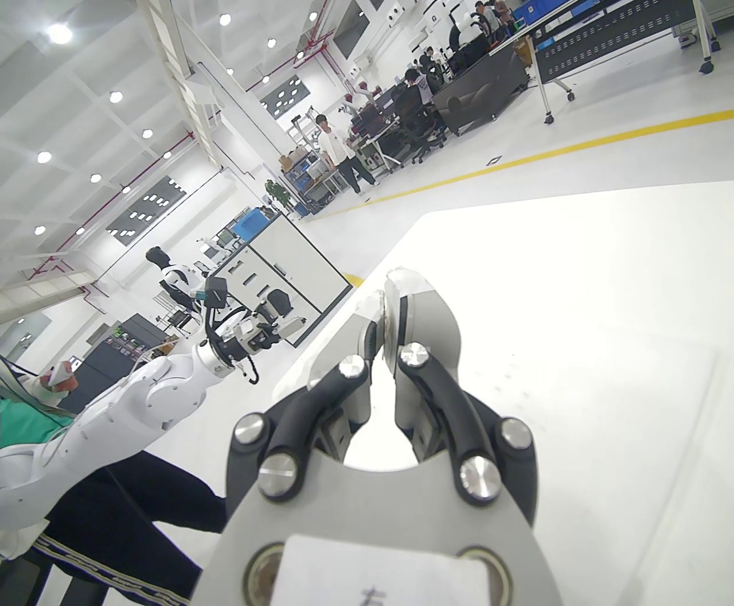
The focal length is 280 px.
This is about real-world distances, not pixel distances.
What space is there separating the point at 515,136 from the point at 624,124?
3.491 feet

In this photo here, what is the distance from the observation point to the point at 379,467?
0.315 meters

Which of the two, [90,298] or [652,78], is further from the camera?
[90,298]

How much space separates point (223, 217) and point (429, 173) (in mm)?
4437

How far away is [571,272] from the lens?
322mm

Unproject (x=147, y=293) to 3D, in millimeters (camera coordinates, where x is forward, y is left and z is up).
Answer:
(5311, 4494, -95)

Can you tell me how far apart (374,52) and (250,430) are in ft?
22.206

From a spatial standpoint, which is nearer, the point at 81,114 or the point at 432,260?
the point at 432,260

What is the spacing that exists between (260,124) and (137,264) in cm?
364.7

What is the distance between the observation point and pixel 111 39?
8.688 feet

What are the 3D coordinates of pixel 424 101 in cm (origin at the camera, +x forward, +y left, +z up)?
(389.8, -79.4, 271.1)

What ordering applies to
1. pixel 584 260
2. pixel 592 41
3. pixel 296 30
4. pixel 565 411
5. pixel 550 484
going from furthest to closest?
pixel 296 30 > pixel 592 41 > pixel 584 260 > pixel 565 411 > pixel 550 484

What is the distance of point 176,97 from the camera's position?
4304 mm

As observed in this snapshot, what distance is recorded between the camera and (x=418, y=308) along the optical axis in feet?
0.343

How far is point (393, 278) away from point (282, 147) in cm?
562.8

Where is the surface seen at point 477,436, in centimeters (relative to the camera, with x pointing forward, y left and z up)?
(6.3, -2.5, -3.5)

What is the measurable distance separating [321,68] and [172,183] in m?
3.908

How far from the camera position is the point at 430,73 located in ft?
12.085

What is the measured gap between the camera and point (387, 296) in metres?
0.121

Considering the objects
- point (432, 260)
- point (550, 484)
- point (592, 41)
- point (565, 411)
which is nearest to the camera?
point (550, 484)

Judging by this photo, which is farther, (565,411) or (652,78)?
(652,78)

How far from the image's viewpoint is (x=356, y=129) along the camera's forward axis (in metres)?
4.442

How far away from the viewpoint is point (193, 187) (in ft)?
18.157
